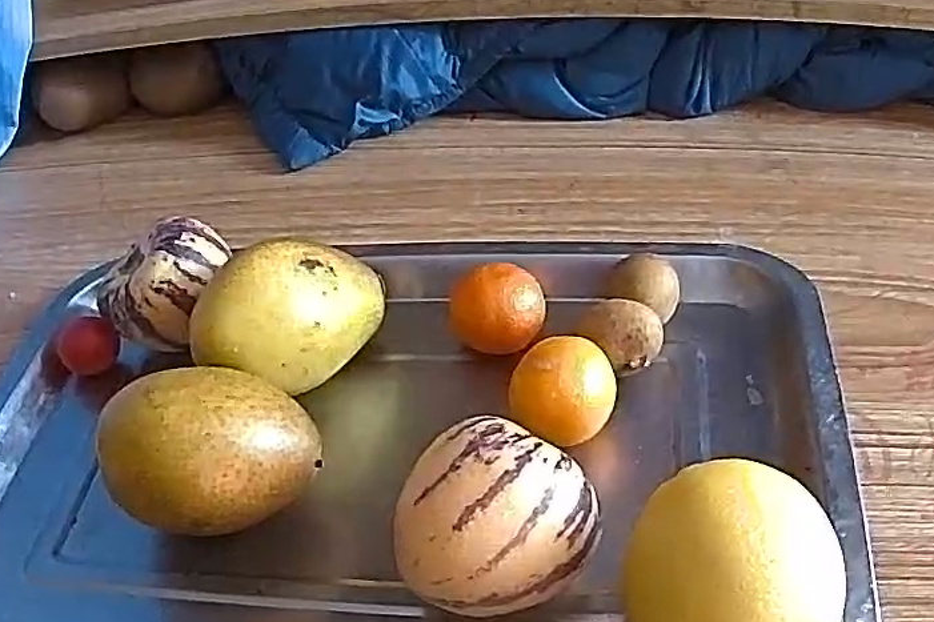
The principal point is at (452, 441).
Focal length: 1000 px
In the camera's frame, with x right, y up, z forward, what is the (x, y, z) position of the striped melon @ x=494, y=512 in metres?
(0.013, -0.019, 0.245)
